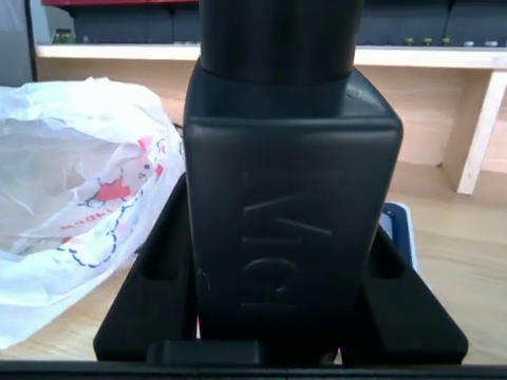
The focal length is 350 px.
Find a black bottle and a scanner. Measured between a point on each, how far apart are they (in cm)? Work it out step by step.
Black bottle: pixel (294, 132), depth ≈ 5.5 cm
Scanner: pixel (270, 260), depth ≈ 6.9 cm
Difference across the image ≈ 2.3 cm
Depth difference = 6.9 - 5.5 = 1.4 cm
Distance = √(difference across the image² + depth difference²) = √(2.3² + 1.4²) = 2.7 cm
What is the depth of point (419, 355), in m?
0.063
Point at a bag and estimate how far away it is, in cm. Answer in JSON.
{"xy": [42, 163], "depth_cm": 44.5}
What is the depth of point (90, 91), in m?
0.436
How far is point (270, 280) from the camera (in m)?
0.072
